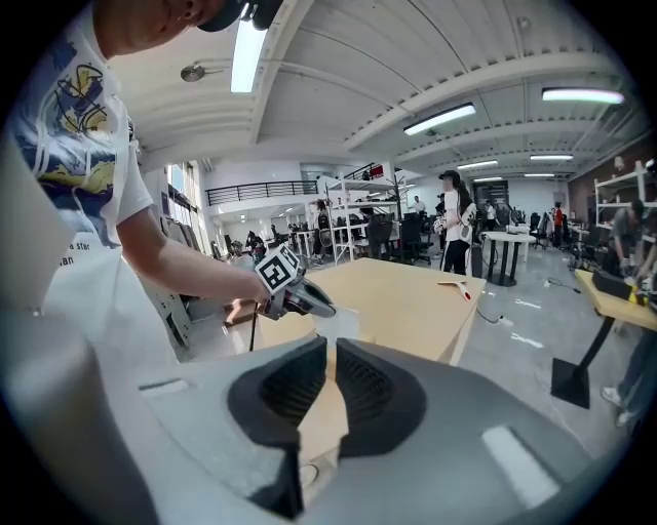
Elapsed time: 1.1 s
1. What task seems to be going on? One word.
Grasping
2. closest to cam between the surface at (387, 158) and the surface at (337, 119)? Answer in a sentence.
The surface at (337, 119) is the nearer one.
3. Check which of the surface at (268, 309) and the surface at (389, 307) is farther from the camera. Answer in a sentence.
The surface at (389, 307) is the farther one.
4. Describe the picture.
A person holds a gripper device with a black-and-white marker on it near a light wooden table in a large, busy workshop with other people in the background.
5. From the camera's viewpoint, is the surface at (276, 328) closer in than the spot near (337, 322)?
no
6. How far from the camera would you say the surface at (439, 277) is, in m? Answer in a sentence.
I'd estimate 0.763 m.
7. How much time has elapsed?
The elapsed time is 1.1 s.
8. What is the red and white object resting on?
The light wooden table
